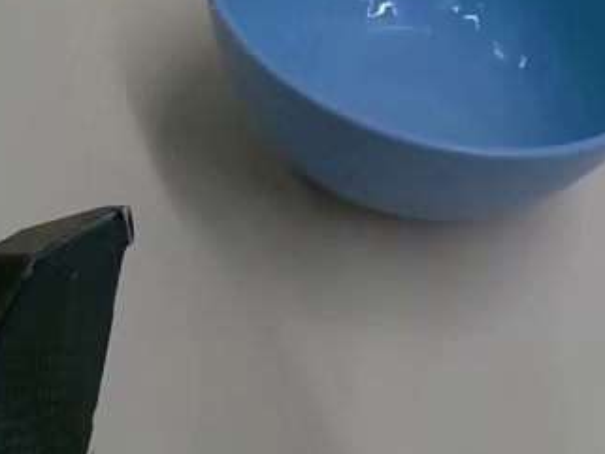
- measured depth of point (100, 144) (centimeters): 22.5
- point (411, 341) / point (100, 144) distance (centimeters): 10.8
- d(point (472, 166), point (46, 373)) (centimeters): 11.7
- 3D distance between point (219, 193) and point (247, 441) (centimeters): 7.5
- farthest of point (219, 193) and point (472, 166): point (219, 193)
- distance camera to point (411, 341) (centimeters): 19.9
- point (555, 100) z distance from camera (centimeters): 23.7
